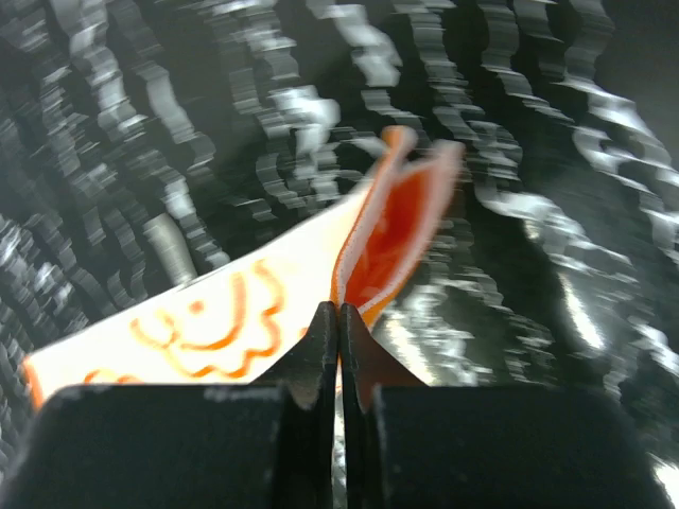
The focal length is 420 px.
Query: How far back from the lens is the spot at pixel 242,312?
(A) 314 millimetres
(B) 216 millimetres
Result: (A) 314 millimetres
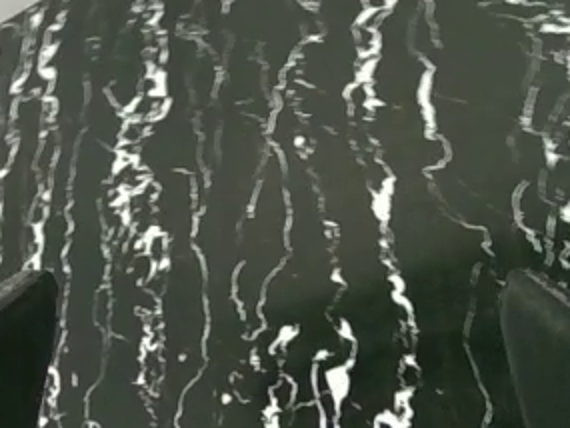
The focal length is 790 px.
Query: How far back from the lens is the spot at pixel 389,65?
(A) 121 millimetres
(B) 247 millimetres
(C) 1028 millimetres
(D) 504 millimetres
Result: (D) 504 millimetres
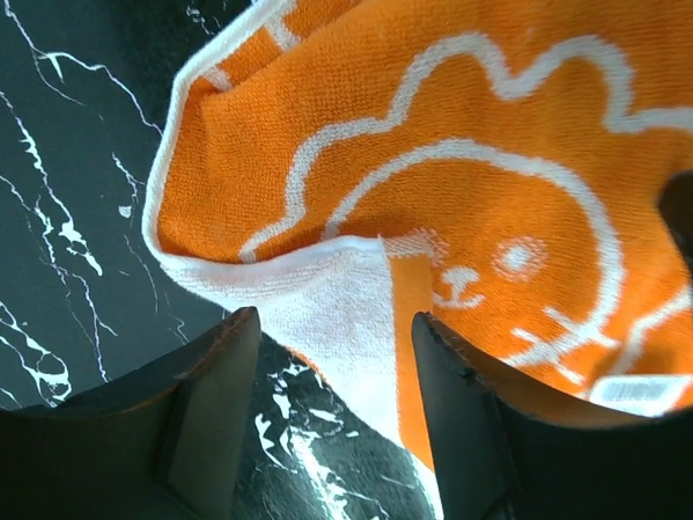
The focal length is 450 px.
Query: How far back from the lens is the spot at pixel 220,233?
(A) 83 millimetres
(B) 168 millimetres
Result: (B) 168 millimetres
